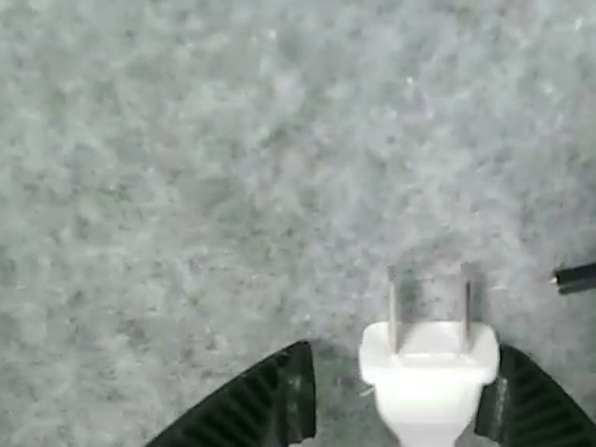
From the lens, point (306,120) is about 10.3 centimetres away.
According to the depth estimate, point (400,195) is 10.5 centimetres from the camera.
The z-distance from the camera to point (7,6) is 10.4 centimetres.
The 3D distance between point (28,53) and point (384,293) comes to 7.1 centimetres.
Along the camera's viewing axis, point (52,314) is 12.7 centimetres out.
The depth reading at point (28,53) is 10.7 centimetres.
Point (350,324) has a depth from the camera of 11.7 centimetres.
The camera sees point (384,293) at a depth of 11.4 centimetres.
